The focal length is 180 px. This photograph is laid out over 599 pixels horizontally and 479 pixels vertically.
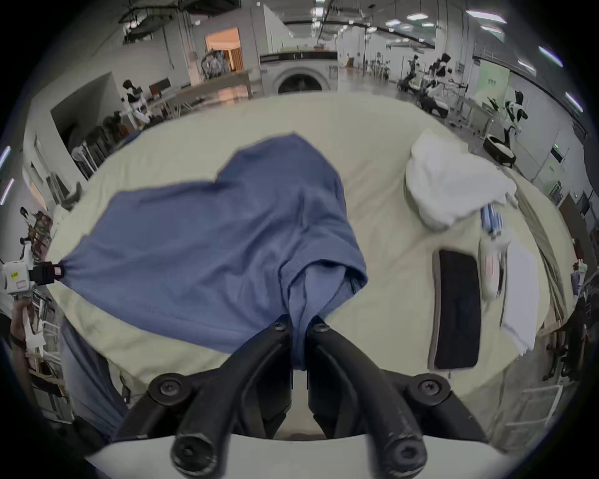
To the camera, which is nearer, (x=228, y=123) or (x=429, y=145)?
(x=429, y=145)

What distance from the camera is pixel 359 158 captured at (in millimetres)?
320

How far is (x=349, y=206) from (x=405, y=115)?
0.608 meters

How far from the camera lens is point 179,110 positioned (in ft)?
10.154

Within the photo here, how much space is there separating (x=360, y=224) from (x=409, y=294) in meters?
0.114

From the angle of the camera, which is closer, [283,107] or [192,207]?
[192,207]

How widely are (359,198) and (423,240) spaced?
0.116 m

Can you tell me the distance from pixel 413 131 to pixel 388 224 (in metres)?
0.428

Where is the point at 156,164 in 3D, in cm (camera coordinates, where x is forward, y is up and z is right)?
(40.2, 23.4, -44.5)

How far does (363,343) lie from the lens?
15.6cm

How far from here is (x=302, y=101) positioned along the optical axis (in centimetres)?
57.7

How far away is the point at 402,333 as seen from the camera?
0.512 feet

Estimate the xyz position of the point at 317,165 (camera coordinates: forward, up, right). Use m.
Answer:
(0.290, 0.129, 0.031)

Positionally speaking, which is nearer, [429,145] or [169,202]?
[169,202]

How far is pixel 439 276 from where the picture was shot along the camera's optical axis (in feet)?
0.595

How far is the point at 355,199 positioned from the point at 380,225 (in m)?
0.059

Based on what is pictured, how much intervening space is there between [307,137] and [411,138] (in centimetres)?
29.6

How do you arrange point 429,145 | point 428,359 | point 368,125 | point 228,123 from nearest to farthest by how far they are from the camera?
point 428,359 → point 429,145 → point 368,125 → point 228,123

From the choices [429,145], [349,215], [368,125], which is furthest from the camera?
[368,125]

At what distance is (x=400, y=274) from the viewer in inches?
7.61

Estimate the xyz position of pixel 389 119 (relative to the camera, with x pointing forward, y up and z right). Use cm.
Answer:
(45.5, 40.1, 30.1)

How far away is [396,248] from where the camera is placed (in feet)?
0.696

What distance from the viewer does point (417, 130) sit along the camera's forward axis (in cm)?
41.8
